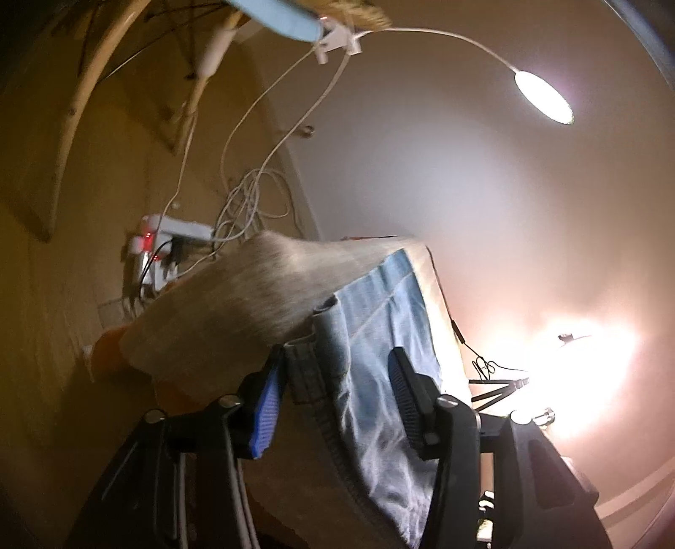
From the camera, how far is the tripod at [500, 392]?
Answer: about 634 mm
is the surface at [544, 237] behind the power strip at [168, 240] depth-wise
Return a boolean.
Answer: true
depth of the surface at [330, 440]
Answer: about 120 mm
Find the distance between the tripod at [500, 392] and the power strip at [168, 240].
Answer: about 920 mm
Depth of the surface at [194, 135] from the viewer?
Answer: about 524 mm
